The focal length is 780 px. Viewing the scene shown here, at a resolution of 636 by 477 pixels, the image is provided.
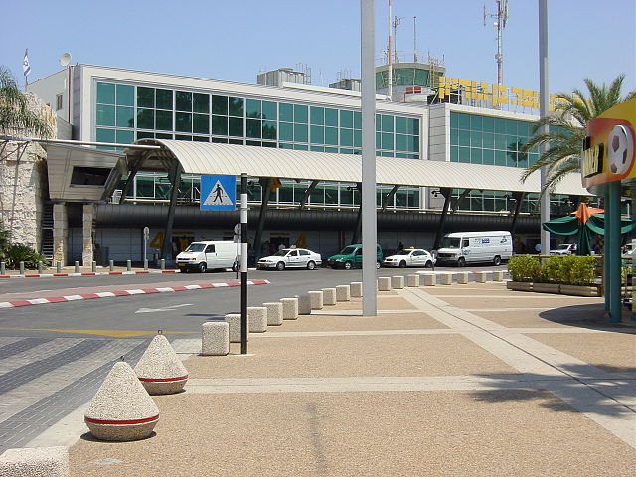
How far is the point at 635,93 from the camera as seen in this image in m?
27.0

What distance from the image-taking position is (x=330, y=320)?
60.9ft

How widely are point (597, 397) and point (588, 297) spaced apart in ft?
56.1

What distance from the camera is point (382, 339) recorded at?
47.7ft

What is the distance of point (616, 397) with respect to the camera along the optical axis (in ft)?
29.5

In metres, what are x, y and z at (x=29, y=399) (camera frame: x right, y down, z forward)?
(-3.52, 1.97, 9.51)

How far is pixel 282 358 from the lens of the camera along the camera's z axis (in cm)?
1233

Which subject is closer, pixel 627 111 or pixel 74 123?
pixel 627 111

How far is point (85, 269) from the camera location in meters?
44.2

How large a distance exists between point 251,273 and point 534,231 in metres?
37.4

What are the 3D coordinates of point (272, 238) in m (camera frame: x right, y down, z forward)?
(-3.43, -0.04, 59.22)

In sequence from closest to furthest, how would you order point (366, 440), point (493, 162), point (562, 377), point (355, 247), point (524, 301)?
1. point (366, 440)
2. point (562, 377)
3. point (524, 301)
4. point (355, 247)
5. point (493, 162)

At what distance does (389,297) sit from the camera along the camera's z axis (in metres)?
26.4

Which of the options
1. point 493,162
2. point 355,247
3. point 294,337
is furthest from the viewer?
point 493,162

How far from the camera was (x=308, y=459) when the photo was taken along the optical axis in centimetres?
663

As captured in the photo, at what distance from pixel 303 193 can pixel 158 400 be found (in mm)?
55064

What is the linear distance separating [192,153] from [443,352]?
35832mm

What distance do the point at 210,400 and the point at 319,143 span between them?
5867cm

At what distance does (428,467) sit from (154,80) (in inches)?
2153

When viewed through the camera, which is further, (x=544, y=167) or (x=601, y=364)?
(x=544, y=167)

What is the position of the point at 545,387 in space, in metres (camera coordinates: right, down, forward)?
(2.83, 1.85, 9.73)

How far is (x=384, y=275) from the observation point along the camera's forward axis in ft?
135

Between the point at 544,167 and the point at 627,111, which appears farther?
the point at 544,167
